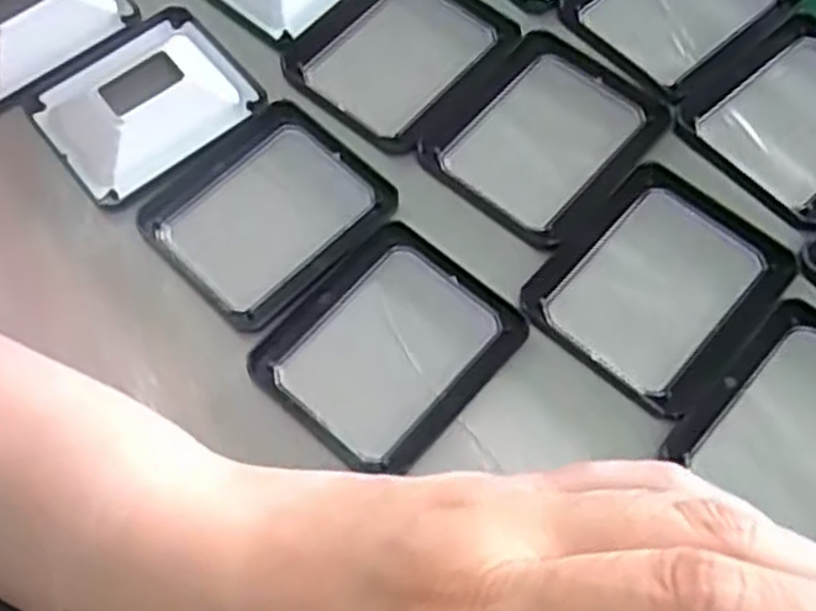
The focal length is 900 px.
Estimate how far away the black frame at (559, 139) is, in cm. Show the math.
Edge pixels: (472, 204), (607, 69)
Real size: about 7.5 cm
Apparent size = sqrt((607 - 472)^2 + (204 - 69)^2) = 191 px
Depth = focal length * real size / apparent size = 900 * 7.5 / 191 = 35.3 cm
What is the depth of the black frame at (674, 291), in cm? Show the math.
Edge pixels: (725, 207), (594, 370)
Real size: about 7.4 cm
Apparent size = sqrt((725 - 594)^2 + (370 - 207)^2) = 209 px
Depth = focal length * real size / apparent size = 900 * 7.4 / 209 = 31.9 cm
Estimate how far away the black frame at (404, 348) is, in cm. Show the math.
Edge pixels: (461, 269), (311, 433)
Real size: about 7.8 cm
Apparent size = sqrt((461 - 311)^2 + (433 - 269)^2) = 222 px
Depth = focal length * real size / apparent size = 900 * 7.8 / 222 = 31.6 cm
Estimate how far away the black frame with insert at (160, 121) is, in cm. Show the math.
Edge pixels: (65, 162), (225, 54)
Real size: about 7.7 cm
Apparent size = sqrt((225 - 65)^2 + (162 - 54)^2) = 193 px
Depth = focal length * real size / apparent size = 900 * 7.7 / 193 = 35.9 cm
